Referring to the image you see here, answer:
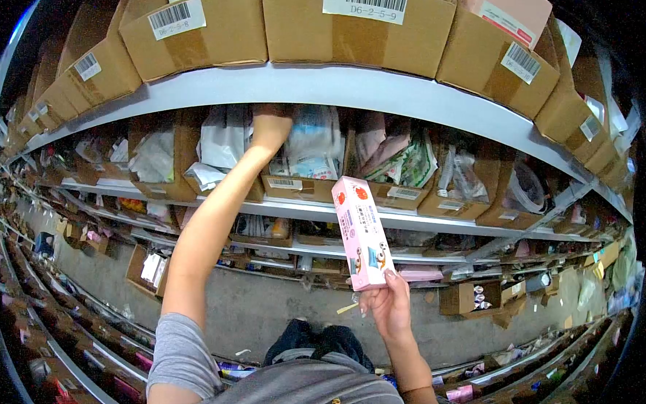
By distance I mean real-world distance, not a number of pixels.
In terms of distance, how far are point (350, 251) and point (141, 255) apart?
1.627 metres

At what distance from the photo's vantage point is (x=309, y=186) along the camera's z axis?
0.387 metres

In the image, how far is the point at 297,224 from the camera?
2.156 feet

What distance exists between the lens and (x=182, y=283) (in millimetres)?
221

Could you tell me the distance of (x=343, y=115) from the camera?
344 millimetres

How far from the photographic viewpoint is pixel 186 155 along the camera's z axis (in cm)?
36.0

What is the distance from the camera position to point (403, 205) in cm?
42.8

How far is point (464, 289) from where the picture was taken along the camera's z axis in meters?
1.133

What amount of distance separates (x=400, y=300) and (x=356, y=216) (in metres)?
0.127

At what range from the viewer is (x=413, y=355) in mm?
261

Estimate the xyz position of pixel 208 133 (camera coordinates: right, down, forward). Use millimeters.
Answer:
(-210, -128, 363)

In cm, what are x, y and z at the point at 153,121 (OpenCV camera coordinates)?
(-37.2, -18.5, 36.9)

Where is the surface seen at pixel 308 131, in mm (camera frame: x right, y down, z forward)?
(-23, -116, 355)

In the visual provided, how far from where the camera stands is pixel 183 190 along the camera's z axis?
376mm
